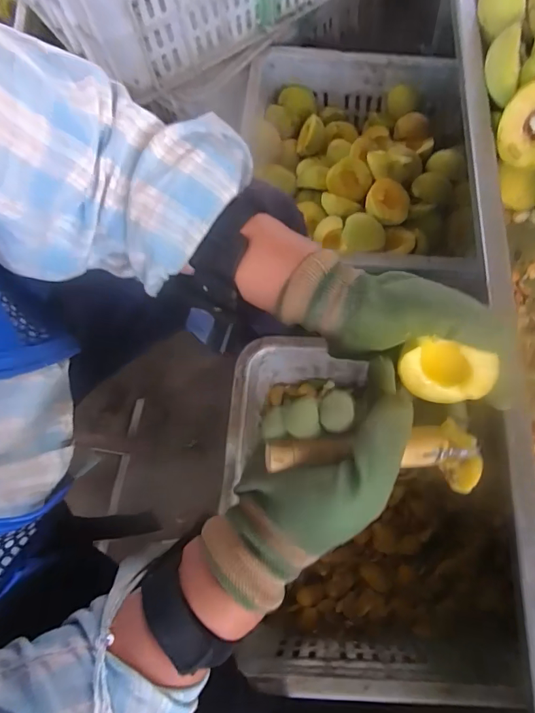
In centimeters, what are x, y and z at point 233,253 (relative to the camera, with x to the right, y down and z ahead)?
(-1.8, -6.4, 29.0)

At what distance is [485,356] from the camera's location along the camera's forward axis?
0.250m

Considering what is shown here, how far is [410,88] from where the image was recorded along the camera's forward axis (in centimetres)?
66.7

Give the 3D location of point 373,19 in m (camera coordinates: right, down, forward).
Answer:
(0.242, -0.710, 0.946)

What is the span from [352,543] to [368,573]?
4.4 cm

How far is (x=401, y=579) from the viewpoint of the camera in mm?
496

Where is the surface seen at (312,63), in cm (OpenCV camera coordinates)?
(7.7, -42.2, 65.6)

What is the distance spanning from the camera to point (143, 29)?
58.5 centimetres

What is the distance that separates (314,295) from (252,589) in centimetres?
17.4

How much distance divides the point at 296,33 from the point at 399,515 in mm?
744

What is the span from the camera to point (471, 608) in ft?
1.624

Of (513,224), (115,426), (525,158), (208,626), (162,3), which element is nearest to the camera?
(208,626)

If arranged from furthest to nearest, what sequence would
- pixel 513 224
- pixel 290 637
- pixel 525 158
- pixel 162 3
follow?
pixel 162 3 > pixel 290 637 > pixel 513 224 > pixel 525 158

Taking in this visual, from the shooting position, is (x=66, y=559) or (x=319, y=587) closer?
(x=66, y=559)

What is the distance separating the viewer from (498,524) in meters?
0.519

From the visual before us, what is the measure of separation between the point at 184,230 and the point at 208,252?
19 mm

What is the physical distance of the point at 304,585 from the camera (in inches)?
20.50

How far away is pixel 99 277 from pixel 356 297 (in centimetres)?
18.8

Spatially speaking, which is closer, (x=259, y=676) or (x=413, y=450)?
(x=413, y=450)

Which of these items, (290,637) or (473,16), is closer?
(473,16)

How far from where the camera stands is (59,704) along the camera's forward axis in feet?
0.698

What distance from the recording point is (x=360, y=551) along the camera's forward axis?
0.514 metres

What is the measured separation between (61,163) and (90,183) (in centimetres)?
2.2
